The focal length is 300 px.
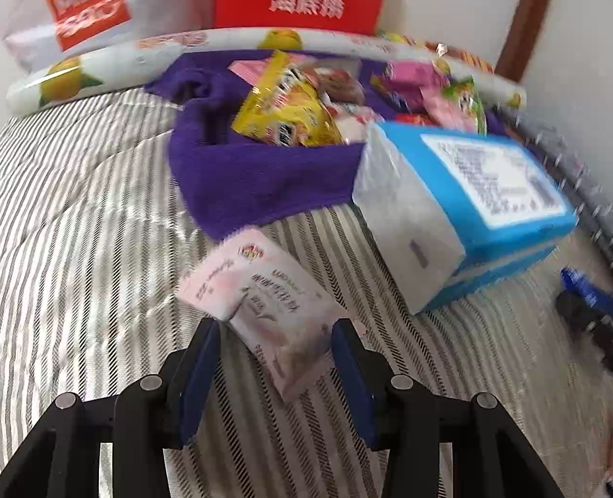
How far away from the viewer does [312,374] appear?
11.7cm

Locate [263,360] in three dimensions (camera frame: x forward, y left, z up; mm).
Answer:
(114, 17, -45)

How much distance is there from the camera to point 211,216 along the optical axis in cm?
14.7

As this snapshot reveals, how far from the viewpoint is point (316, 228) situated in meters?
0.17

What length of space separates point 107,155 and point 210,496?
23.1 cm

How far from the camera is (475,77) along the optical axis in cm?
38.5

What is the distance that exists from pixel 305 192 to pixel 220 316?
0.275 feet

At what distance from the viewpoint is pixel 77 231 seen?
0.14 meters

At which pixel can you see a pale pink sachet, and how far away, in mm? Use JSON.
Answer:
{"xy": [266, 301], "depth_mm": 123}

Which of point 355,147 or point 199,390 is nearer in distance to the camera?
point 199,390

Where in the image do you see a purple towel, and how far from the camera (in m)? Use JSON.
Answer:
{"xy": [261, 175], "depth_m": 0.146}

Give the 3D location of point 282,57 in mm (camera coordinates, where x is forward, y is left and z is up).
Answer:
(177, 13, 133)

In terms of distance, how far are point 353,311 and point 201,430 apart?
89mm

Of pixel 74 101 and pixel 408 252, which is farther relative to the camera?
pixel 74 101

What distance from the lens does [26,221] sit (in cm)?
13.4

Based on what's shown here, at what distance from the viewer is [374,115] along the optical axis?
0.648 ft

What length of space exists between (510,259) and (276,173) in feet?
0.45

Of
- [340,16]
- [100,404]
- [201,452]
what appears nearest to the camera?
[100,404]

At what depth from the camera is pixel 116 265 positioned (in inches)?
5.20

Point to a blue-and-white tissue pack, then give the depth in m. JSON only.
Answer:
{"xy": [465, 209], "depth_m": 0.114}
